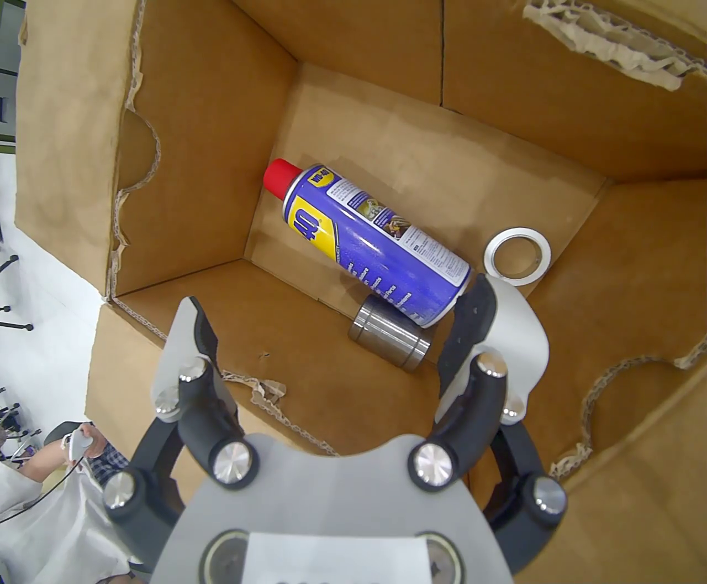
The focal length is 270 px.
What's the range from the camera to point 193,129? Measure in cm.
18.6 cm.

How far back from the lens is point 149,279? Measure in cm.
21.6 cm.

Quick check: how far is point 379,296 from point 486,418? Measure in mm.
191 mm.

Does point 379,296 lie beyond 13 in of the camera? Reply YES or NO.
NO.

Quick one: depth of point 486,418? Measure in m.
0.064 m.

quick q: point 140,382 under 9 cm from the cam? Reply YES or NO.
NO.

